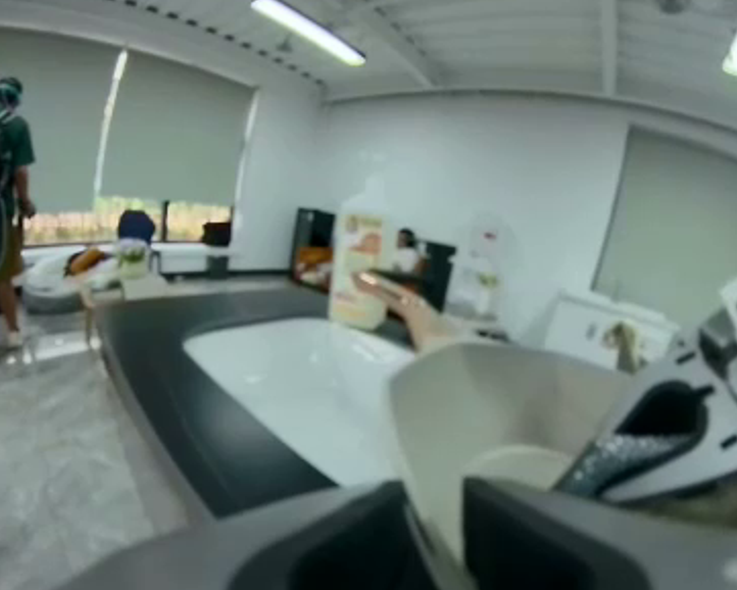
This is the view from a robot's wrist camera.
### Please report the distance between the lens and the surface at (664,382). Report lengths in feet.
~0.5 ft

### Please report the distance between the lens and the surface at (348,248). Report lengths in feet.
~1.8 ft

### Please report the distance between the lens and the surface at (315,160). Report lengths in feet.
~14.0 ft

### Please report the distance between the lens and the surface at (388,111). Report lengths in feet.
~11.8 ft

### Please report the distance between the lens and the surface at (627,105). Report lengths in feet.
~6.9 ft

